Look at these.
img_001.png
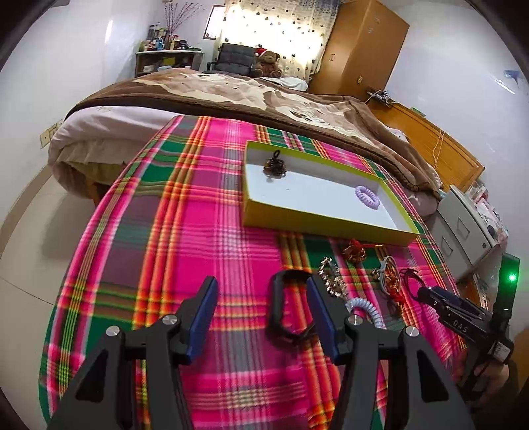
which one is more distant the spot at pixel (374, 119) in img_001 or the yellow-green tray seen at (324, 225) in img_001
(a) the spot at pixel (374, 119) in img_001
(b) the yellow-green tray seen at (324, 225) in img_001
a
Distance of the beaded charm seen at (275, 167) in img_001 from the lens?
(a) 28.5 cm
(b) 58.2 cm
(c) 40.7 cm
a
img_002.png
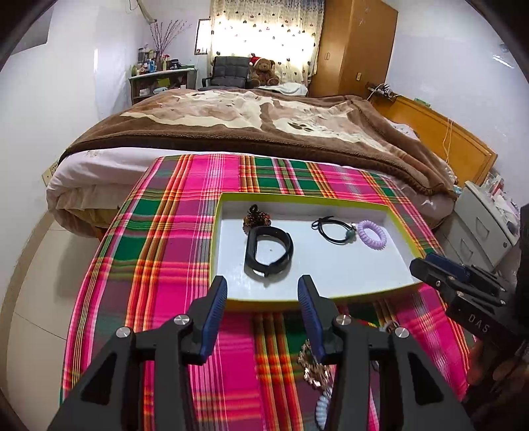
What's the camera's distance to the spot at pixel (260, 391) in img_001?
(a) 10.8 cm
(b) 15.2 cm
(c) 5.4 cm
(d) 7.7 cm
a
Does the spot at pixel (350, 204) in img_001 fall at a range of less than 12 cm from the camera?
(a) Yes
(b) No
b
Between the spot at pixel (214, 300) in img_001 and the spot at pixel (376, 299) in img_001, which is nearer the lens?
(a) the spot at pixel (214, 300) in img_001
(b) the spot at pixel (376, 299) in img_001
a
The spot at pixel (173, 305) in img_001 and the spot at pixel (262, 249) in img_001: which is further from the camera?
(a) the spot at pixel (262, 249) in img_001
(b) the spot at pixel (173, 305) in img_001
a
